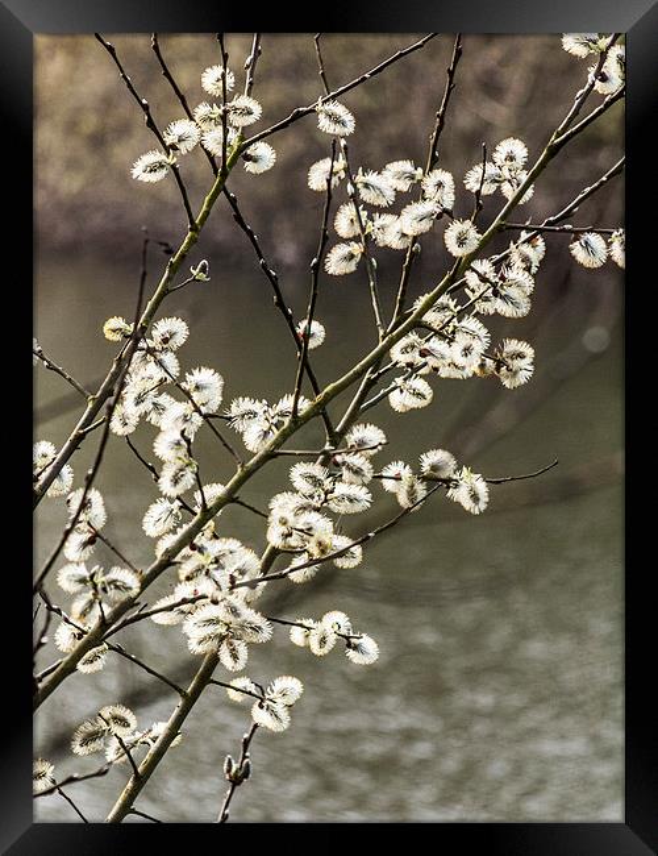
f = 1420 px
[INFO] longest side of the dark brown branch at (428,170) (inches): 8
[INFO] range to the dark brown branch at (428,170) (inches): 38
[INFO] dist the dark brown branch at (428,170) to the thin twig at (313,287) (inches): 5
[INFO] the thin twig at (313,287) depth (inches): 36
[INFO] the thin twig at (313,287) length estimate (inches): 7
